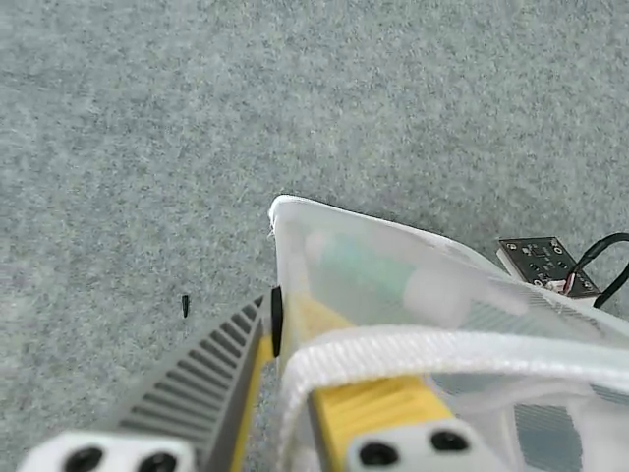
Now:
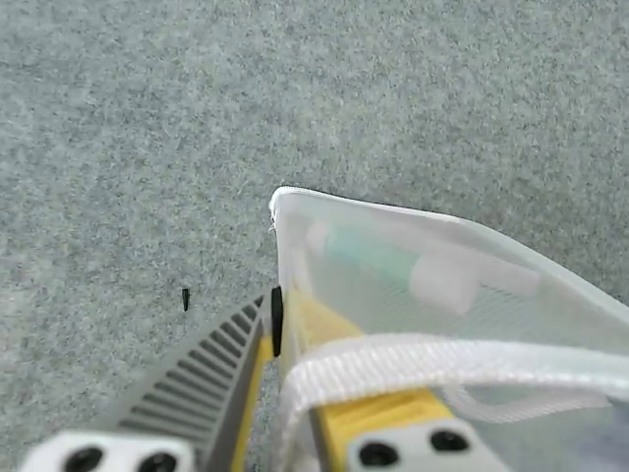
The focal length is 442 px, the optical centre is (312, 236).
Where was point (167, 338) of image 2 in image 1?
[167, 345]
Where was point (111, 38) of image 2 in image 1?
[114, 49]
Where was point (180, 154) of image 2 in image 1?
[181, 163]
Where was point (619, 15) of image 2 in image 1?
[614, 27]
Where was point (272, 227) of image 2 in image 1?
[271, 234]
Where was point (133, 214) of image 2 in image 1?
[134, 222]
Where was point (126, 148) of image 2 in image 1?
[128, 157]
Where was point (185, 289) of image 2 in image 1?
[185, 296]
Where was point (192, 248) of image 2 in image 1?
[192, 255]
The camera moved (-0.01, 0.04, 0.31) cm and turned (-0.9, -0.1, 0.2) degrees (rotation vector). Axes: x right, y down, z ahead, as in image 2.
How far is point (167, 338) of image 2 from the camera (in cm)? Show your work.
Same point in image 1: (167, 345)
Lens distortion: small
With the camera's turn undone = (167, 345) rotated by (0.9, 0.1, -0.2) degrees = (169, 338)
Disparity in x = 169 - 167 = 2 px, too small to triangulate
Estimated depth: about 25.0 cm
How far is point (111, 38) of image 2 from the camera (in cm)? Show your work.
Same point in image 1: (114, 49)
Lens distortion: small
With the camera's turn undone = (114, 49) rotated by (0.9, 0.1, -0.2) degrees = (113, 42)
Disparity in y = 42 - 38 = 4 px, too small to triangulate
Estimated depth: about 24.8 cm
